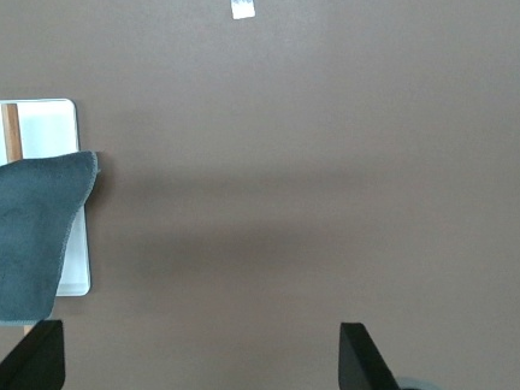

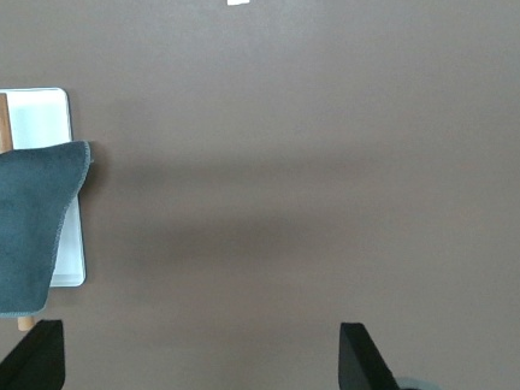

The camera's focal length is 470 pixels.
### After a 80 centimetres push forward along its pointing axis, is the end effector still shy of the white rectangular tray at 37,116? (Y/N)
N

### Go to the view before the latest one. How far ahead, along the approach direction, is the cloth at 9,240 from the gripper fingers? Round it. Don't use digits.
twenty-seven centimetres

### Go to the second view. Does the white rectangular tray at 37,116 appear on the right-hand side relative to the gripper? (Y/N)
N

